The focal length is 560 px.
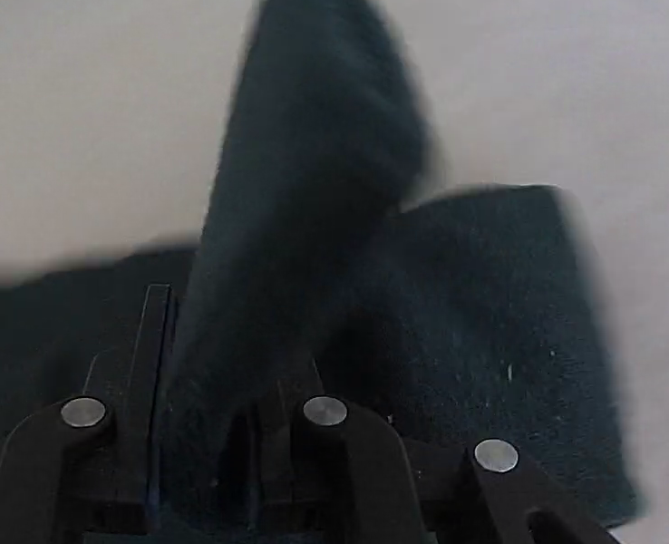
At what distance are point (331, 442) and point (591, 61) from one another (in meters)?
0.296

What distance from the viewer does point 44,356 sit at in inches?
11.02

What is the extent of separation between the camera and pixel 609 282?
0.753 ft

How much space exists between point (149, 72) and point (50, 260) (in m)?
0.203

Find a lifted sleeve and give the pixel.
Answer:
(305, 137)

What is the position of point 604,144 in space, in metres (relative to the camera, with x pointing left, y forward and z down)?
(-0.143, 0.263, -0.057)

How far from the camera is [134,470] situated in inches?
2.80

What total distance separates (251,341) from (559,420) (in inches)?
6.31

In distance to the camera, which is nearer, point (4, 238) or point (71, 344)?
point (71, 344)

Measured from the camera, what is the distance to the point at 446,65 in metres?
0.333

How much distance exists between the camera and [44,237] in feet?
1.250

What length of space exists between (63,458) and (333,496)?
36 mm

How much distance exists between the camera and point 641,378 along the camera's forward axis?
20.5 cm

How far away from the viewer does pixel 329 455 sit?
79mm

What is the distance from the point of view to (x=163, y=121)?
40.9cm

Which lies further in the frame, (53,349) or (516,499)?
(53,349)

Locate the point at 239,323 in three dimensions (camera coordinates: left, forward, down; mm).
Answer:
(13, 80, 7)
